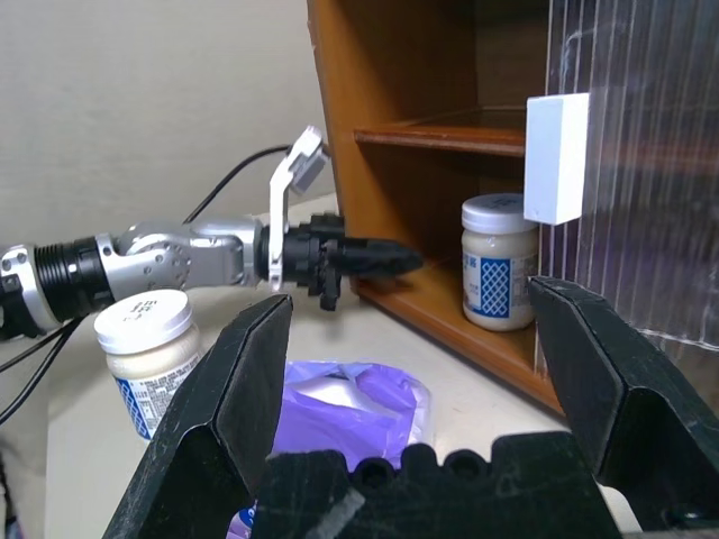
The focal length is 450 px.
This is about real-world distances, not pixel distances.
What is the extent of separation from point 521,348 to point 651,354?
0.23 metres

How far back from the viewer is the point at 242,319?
0.09 metres

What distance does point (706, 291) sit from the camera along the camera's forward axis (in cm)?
18.2

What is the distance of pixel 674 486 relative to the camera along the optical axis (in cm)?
6.3

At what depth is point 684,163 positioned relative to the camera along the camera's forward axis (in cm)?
17.8

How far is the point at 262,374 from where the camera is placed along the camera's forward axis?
0.09 m

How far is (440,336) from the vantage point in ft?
1.08

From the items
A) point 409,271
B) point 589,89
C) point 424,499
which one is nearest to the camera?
point 424,499

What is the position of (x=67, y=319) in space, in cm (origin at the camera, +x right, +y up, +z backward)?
(-20.0, -3.4, -30.5)

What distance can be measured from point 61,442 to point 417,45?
39.9 centimetres

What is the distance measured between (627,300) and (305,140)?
0.796ft

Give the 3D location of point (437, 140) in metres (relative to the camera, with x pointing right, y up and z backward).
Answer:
(0.058, 0.091, -0.309)

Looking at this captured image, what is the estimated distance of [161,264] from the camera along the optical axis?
0.31 metres

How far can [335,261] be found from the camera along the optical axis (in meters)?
0.34

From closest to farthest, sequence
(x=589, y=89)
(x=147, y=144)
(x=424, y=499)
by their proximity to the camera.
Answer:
(x=424, y=499) → (x=589, y=89) → (x=147, y=144)

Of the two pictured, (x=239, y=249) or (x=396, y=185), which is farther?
(x=396, y=185)

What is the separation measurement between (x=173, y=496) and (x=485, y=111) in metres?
0.44

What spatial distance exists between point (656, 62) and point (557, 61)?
0.128ft

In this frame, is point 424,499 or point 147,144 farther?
point 147,144

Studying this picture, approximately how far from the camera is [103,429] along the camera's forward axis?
0.27 metres

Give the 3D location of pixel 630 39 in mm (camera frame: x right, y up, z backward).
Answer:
(114, 95, -180)

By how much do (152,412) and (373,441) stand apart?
0.512 ft

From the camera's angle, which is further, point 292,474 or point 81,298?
point 81,298
